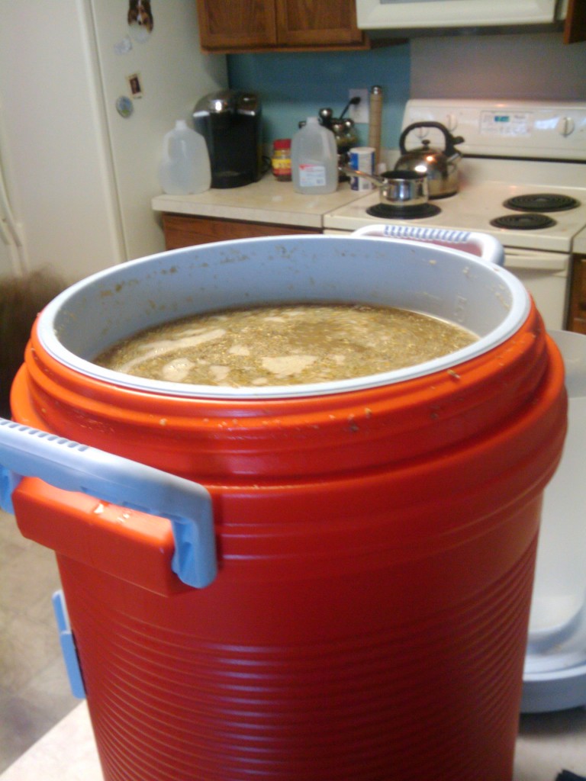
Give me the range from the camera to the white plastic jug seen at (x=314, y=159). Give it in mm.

3585 millimeters

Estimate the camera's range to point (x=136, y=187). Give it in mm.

3691 millimeters

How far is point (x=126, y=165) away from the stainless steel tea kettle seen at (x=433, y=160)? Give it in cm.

103.4 centimeters

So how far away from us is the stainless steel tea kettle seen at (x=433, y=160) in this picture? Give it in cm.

335.4 centimeters

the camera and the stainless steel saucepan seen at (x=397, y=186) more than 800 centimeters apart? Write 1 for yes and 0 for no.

0

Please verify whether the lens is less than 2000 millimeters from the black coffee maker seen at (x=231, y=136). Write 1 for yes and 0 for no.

0

